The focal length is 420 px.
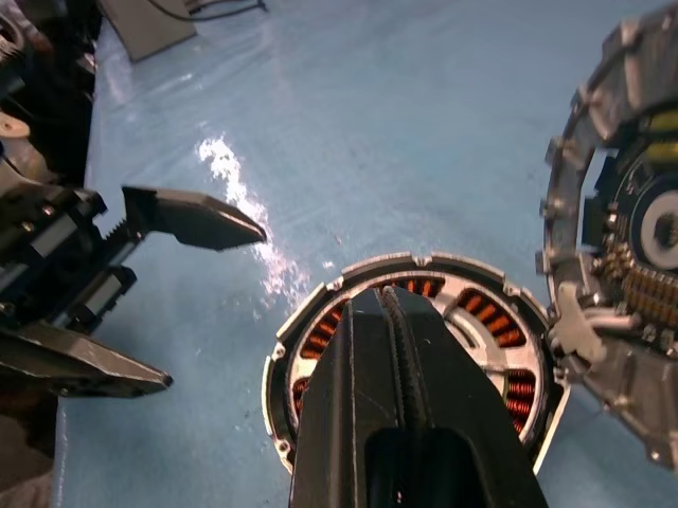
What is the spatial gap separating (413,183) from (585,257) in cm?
14.9

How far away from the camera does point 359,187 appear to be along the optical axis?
26.7 cm

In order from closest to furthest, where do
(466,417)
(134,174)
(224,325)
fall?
(466,417)
(224,325)
(134,174)

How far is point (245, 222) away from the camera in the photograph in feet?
0.56

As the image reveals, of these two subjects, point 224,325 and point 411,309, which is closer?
point 411,309

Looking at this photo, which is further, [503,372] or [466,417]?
[503,372]

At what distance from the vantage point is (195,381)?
0.626 feet

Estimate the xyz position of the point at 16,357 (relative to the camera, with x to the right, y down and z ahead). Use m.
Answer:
(-0.106, 0.034, 0.138)

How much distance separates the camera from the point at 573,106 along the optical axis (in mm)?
114

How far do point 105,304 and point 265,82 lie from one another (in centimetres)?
33.9

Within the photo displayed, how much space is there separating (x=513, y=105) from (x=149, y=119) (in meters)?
0.38

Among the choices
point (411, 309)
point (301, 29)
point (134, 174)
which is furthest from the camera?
point (301, 29)

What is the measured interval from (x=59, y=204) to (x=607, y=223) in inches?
7.42

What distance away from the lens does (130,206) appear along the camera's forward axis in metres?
0.19

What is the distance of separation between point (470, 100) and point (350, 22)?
0.918 feet

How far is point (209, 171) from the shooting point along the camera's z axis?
33.7 centimetres

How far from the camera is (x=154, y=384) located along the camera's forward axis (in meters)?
0.14

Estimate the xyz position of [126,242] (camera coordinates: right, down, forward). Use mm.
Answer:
(-95, -5, 191)

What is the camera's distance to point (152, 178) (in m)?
0.36

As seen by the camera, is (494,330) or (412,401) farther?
(494,330)

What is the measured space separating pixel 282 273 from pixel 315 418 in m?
0.17

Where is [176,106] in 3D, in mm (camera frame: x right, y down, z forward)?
(-178, -166, 467)

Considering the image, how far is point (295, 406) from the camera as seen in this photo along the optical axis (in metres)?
0.14
